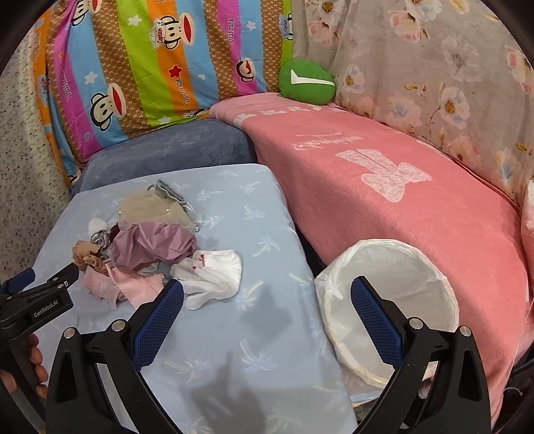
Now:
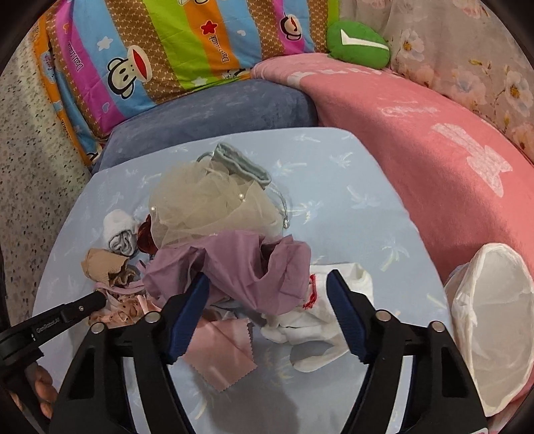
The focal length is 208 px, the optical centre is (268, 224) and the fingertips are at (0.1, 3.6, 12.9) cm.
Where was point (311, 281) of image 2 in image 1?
[201, 258]
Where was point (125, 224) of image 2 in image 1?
[102, 226]
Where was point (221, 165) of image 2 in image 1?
[160, 192]
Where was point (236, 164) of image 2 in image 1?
[166, 191]
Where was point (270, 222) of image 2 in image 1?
[183, 225]
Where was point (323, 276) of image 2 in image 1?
[210, 256]
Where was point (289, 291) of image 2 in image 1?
[173, 248]
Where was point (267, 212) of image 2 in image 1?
[182, 219]
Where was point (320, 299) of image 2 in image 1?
[205, 268]
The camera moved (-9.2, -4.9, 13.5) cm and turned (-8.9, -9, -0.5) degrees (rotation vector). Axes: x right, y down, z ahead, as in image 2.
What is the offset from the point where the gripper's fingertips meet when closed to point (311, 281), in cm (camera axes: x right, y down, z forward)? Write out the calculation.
Match in image 1: (201, 258)
Lens distortion: too large to triangulate
Depth ~ 18.2 cm
Right of the camera ~ 3.9 cm
Down from the camera ~ 5.2 cm
Offset = (right, down, depth) - fingertips = (3.9, 5.2, 18.2) - (0.1, 3.6, 12.9) = (3.8, 1.6, 5.3) cm
Between the fingers? no
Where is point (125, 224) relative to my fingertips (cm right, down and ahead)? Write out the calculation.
Match in image 1: (102, 226)
Lens distortion: large, but it has little effect on this depth
With the camera's turn undone = (102, 226) rotated by (8.9, 9, 0.5) degrees = (149, 194)
Disparity in y = 194 - 224 = -30 px
Pixels from centre = 194 - 224 = -30 px
Depth = (focal length * move down - pixels from centre * move ahead) / disparity = (208 * (-4.9) - (-30) * 13.5) / (-30) = (-1019.2 - (-405)) / (-30) = -614.2 / (-30) = 20.5 cm
Right of the camera ~ -17.0 cm
Down from the camera ~ -0.1 cm
Offset = (right, down, depth) - fingertips = (-17.0, -0.1, 20.5) - (0.1, 3.6, 12.9) = (-17.1, -3.7, 7.6) cm
Between the fingers? no
